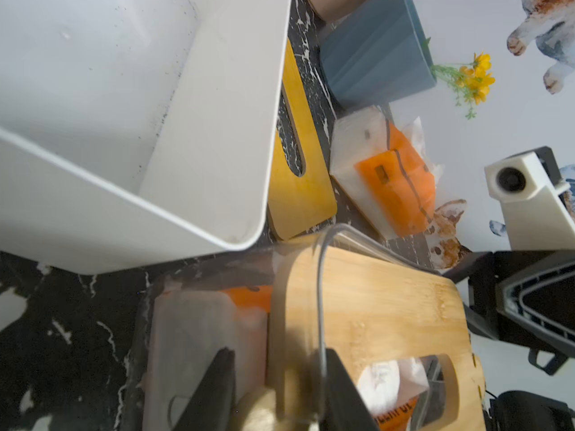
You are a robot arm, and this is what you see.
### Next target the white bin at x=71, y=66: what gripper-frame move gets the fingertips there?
About 4.0 inches to the left, 2.9 inches up and 3.8 inches forward.

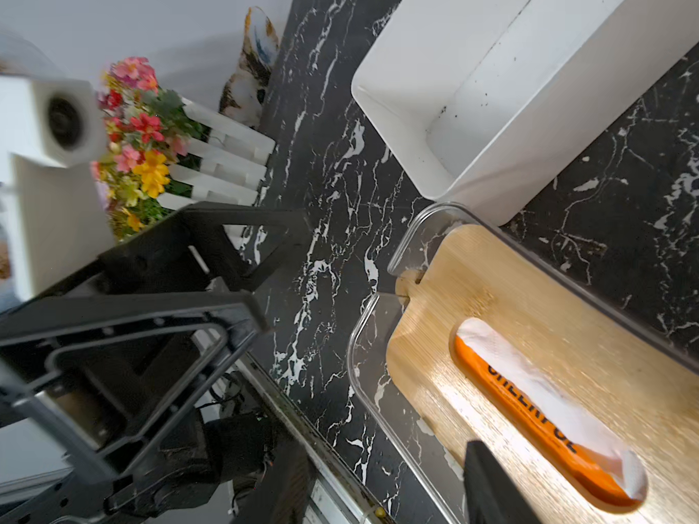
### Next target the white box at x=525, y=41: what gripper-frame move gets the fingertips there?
About 4.3 inches to the right, 4.4 inches up and 10.2 inches forward.

